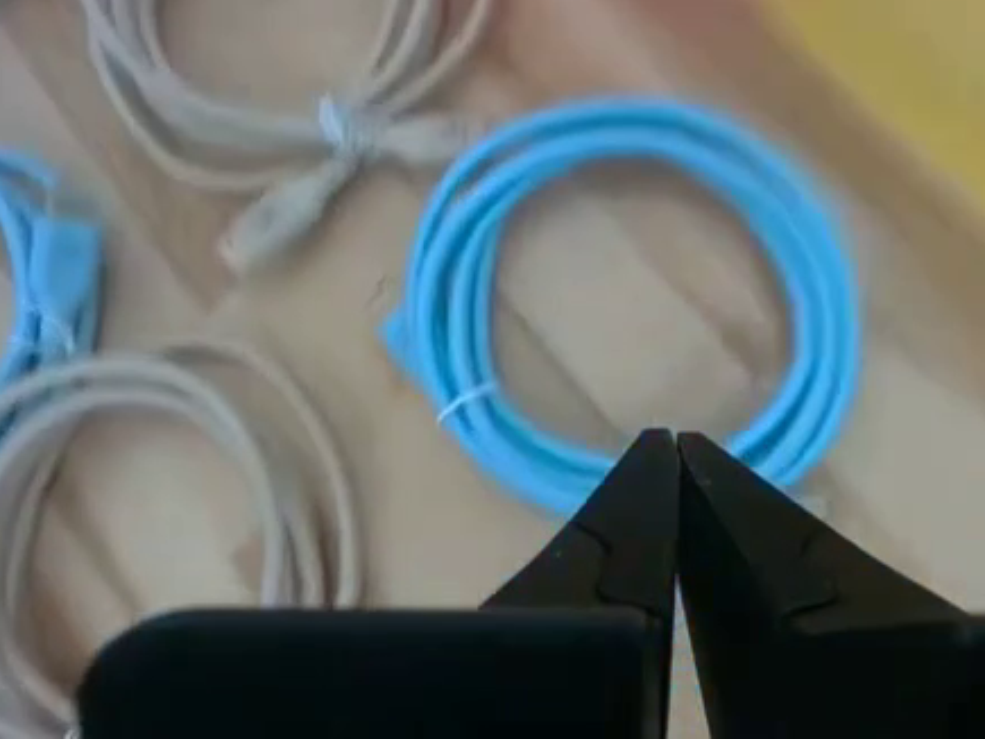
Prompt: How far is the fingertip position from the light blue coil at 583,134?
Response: 15.4 centimetres

